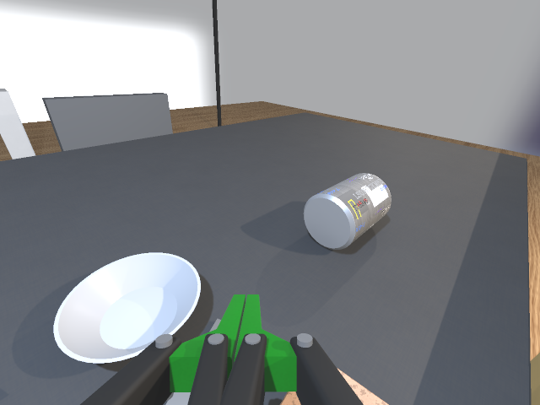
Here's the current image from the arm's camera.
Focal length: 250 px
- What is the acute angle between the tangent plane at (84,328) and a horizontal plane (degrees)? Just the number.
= 49
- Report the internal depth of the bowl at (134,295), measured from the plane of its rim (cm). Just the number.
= 2.4
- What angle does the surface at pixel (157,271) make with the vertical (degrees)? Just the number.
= 40
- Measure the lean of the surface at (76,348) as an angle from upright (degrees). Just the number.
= 39
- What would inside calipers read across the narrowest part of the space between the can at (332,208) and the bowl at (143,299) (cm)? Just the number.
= 15.2
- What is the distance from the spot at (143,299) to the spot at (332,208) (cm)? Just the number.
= 21.6
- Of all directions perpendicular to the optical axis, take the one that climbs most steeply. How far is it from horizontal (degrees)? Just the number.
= 60
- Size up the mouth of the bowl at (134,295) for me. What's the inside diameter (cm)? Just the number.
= 10.2
